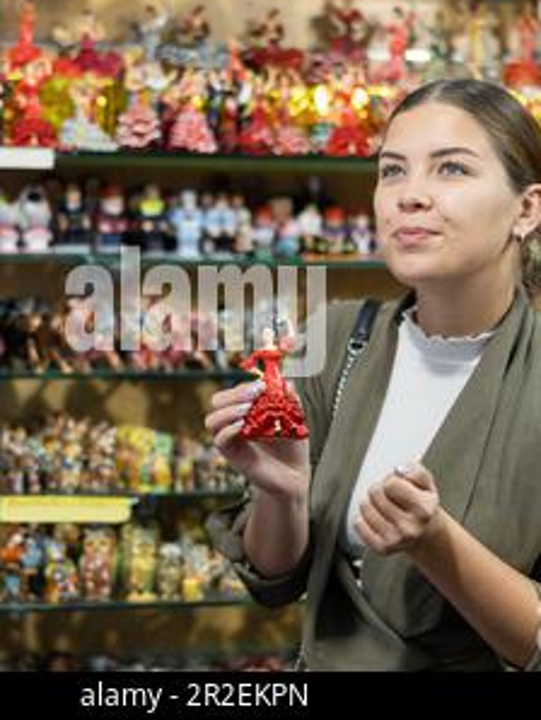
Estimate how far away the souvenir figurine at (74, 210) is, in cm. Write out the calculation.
Endpoints: (74, 182), (74, 245)
True size ≈ 15.5 cm
Size in the image = 245 - 182 = 63 px
Focal length ≈ 1600 px
Depth = focal length · true size / size in the image = 1600 · 15.5 / 63 = 393.7 cm
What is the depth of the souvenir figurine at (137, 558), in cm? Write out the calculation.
Endpoints: (139, 525), (139, 602)
True size ≈ 18.9 cm
Size in the image = 602 - 525 = 77 px
Depth = focal length · true size / size in the image = 1600 · 18.9 / 77 = 392.7 cm
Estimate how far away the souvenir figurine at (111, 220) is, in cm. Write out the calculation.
Endpoints: (112, 184), (112, 248)
True size ≈ 15.5 cm
Size in the image = 248 - 184 = 64 px
Depth = focal length · true size / size in the image = 1600 · 15.5 / 64 = 387.5 cm
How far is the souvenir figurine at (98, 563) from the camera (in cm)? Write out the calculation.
Endpoints: (97, 526), (97, 601)
True size ≈ 18.3 cm
Size in the image = 601 - 526 = 75 px
Depth = focal length · true size / size in the image = 1600 · 18.3 / 75 = 390.4 cm
